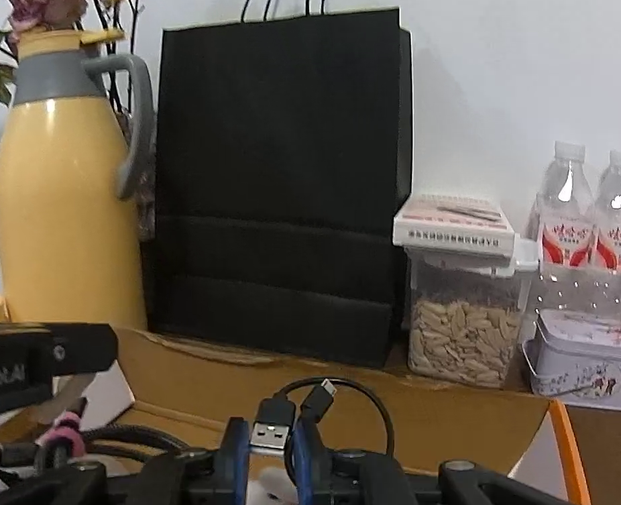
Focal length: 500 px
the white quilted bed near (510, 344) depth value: No white quilted bed in view
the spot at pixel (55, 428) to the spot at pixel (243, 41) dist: 38.5 centimeters
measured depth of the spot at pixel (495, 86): 48.6 centimeters
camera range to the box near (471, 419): 28.2 centimeters
